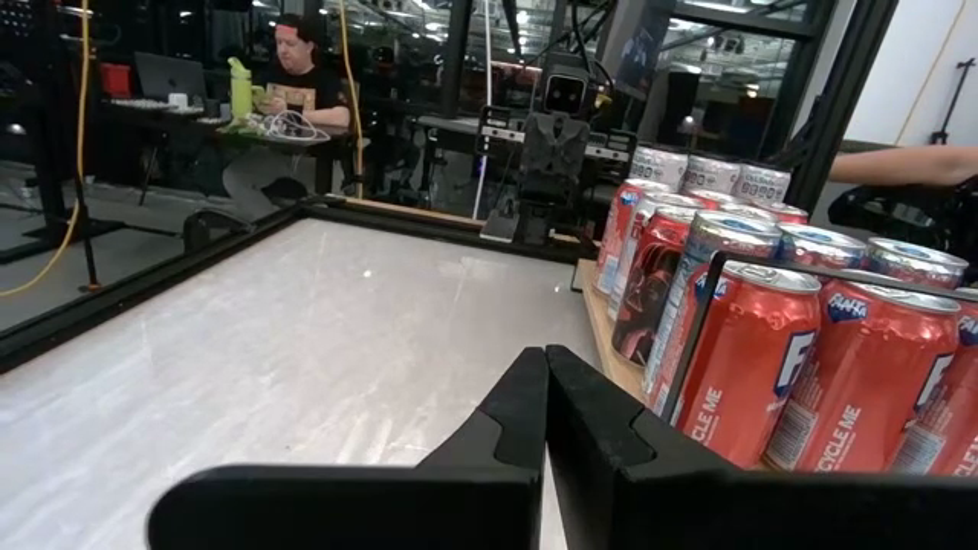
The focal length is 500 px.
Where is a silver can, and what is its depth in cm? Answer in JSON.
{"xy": [711, 173], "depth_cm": 53.2}
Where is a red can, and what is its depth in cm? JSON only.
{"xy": [758, 333], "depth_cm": 23.7}
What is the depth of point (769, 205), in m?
0.505
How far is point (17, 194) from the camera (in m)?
2.792
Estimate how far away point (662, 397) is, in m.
0.307
